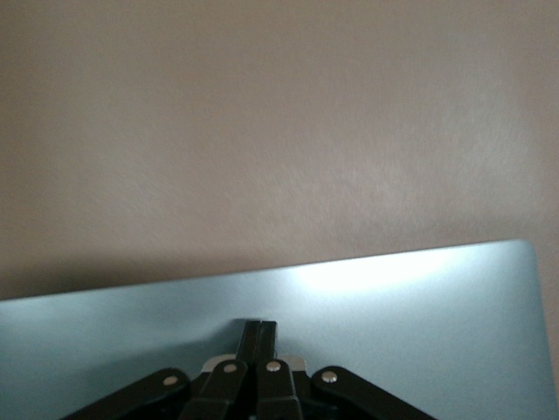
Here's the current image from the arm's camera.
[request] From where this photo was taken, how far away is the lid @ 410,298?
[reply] ~18.7 centimetres.
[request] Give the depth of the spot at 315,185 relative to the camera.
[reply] ~19.1 centimetres.
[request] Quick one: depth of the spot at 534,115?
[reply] ~21.1 centimetres.
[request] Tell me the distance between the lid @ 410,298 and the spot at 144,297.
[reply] ~14.1 centimetres.
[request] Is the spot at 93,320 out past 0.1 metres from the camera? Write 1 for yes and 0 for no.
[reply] 1
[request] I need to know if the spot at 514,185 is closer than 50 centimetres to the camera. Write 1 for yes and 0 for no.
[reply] 1
